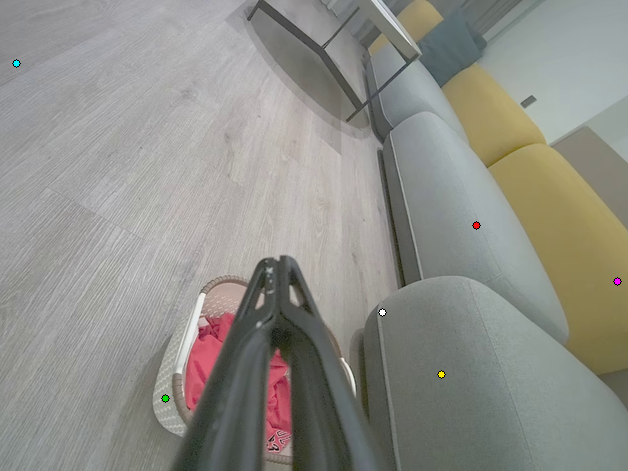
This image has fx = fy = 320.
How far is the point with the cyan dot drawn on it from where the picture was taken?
22.6 inches.
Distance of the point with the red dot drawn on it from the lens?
43.1 inches.
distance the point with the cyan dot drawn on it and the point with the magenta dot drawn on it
77.7 inches.
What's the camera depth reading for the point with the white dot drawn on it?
31.6 inches.
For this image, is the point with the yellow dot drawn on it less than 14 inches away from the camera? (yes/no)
No.
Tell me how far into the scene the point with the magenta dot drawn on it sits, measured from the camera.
49.9 inches.
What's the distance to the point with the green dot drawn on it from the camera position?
16.0 inches.
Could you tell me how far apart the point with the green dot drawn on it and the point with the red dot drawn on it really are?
40.7 inches.
